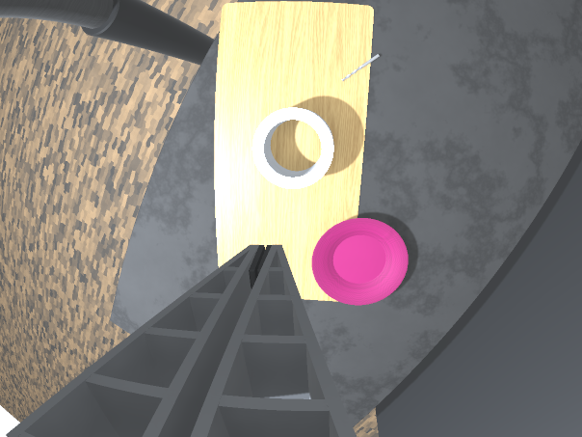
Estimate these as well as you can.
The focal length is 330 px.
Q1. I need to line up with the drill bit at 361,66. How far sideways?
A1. 0.079 m right

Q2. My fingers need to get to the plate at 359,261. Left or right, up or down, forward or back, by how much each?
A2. 0.082 m right, 0.172 m down, 0.333 m forward

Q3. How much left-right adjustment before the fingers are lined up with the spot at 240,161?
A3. 0.098 m left

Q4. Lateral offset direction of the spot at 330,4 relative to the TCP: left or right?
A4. right

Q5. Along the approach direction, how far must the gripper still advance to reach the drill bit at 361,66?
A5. around 0.339 m

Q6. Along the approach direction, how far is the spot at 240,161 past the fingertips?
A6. around 0.345 m

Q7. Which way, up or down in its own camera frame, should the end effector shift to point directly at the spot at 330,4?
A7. up

